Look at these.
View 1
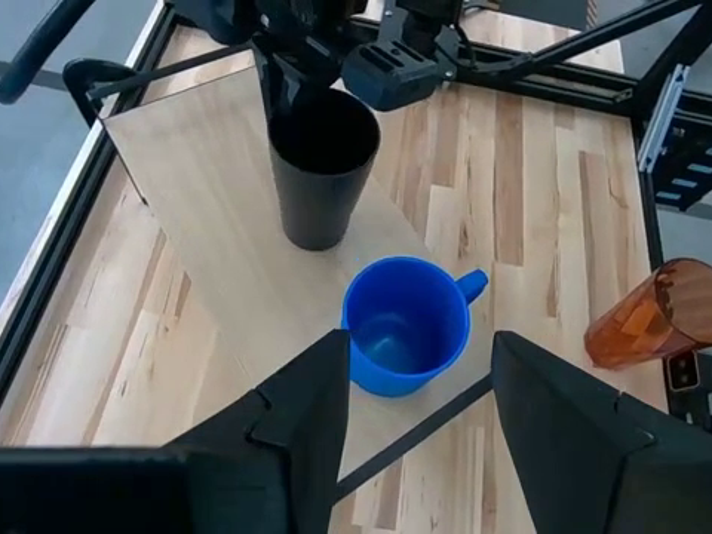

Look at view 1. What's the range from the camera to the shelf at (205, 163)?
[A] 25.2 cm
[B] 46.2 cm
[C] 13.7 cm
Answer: [B] 46.2 cm
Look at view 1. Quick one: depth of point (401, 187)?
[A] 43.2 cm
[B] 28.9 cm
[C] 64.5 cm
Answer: [C] 64.5 cm
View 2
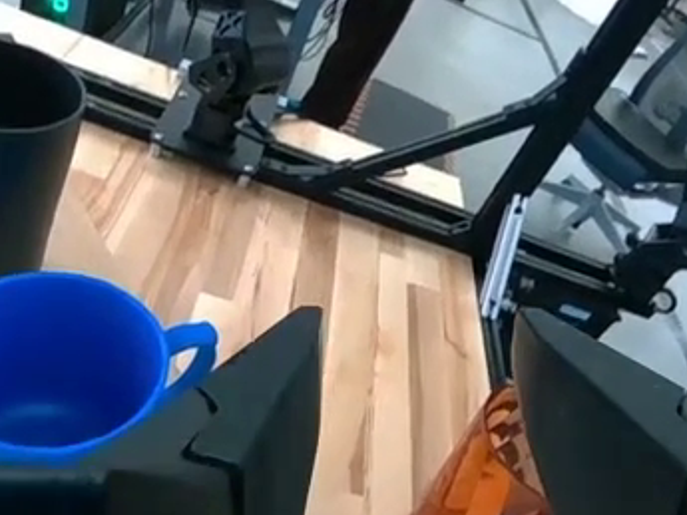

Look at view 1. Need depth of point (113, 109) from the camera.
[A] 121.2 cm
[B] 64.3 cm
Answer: [B] 64.3 cm
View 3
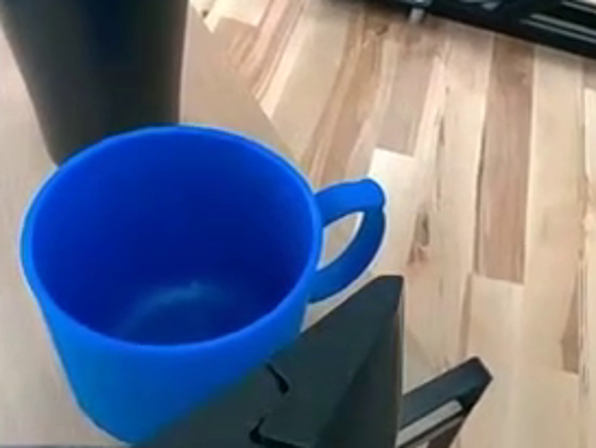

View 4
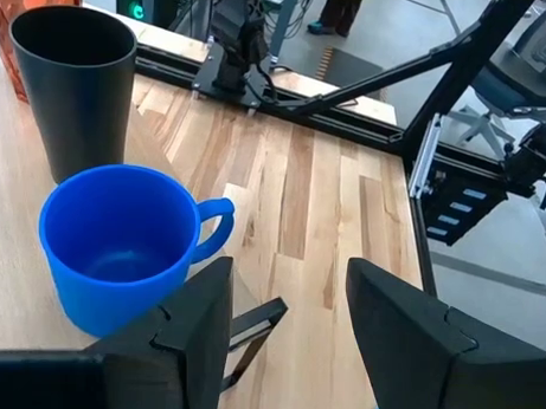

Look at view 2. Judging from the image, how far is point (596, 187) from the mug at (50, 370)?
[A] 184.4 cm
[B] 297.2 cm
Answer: [B] 297.2 cm
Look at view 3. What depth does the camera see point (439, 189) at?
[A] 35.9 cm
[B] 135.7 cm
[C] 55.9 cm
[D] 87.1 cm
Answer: [C] 55.9 cm
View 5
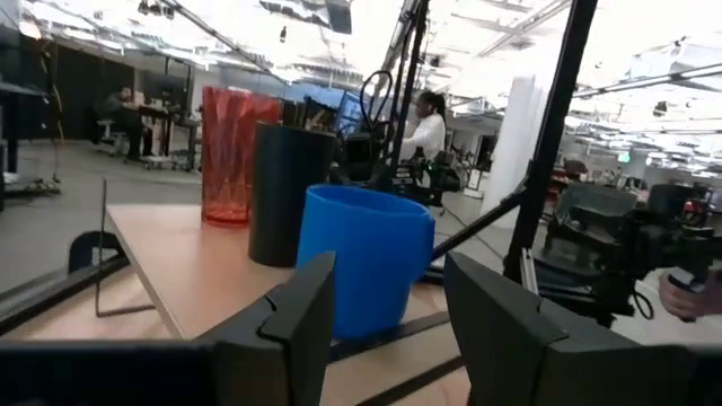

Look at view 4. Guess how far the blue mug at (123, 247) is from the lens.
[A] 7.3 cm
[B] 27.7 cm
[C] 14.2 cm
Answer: [B] 27.7 cm
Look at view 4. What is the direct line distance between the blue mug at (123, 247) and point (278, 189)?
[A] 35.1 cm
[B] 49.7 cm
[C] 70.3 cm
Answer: [A] 35.1 cm
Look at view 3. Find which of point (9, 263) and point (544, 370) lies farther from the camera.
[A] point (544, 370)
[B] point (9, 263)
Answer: [A] point (544, 370)
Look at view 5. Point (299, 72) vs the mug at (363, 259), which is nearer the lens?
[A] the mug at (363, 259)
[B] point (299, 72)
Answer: [A] the mug at (363, 259)
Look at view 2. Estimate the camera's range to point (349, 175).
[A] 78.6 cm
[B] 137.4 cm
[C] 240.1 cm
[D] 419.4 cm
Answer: [A] 78.6 cm
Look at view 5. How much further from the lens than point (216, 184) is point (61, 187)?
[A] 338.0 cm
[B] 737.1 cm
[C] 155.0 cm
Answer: [A] 338.0 cm
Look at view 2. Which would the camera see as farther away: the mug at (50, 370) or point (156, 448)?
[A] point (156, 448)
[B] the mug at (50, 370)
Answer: [B] the mug at (50, 370)
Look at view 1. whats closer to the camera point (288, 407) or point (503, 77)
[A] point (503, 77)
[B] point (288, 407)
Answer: [B] point (288, 407)
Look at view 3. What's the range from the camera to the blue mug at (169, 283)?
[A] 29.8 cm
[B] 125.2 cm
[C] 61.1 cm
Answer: [A] 29.8 cm
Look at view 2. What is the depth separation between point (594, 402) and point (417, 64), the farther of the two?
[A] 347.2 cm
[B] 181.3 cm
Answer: [A] 347.2 cm
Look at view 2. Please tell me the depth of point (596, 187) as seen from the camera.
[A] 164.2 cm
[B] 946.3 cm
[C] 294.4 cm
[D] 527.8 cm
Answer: [C] 294.4 cm
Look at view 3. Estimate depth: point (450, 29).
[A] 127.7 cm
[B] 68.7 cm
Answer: [B] 68.7 cm
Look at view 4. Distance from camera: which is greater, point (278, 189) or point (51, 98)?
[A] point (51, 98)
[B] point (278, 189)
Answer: [B] point (278, 189)
